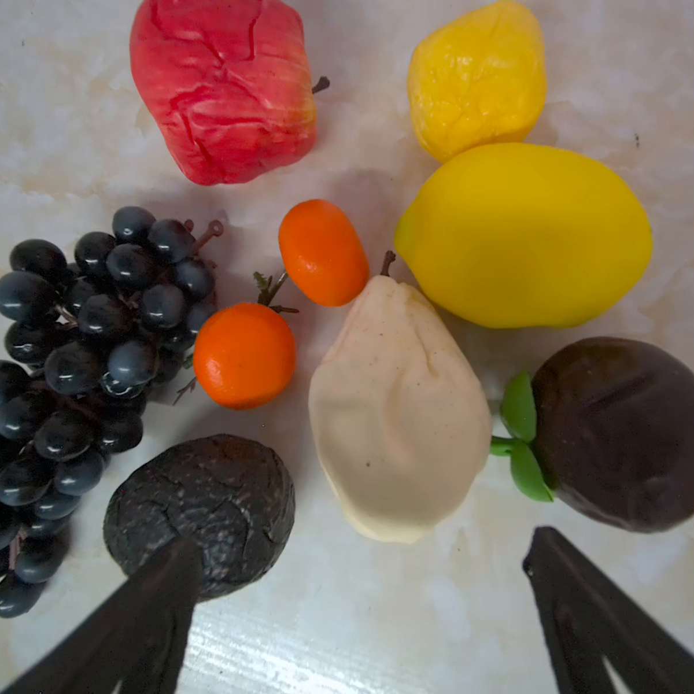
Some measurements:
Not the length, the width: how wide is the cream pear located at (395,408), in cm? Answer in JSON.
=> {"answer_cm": 5.8}
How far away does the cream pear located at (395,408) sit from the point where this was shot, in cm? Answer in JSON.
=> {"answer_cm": 12.0}
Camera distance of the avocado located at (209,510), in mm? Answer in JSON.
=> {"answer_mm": 130}
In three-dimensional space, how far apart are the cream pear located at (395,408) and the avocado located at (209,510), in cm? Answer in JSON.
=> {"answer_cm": 7.1}
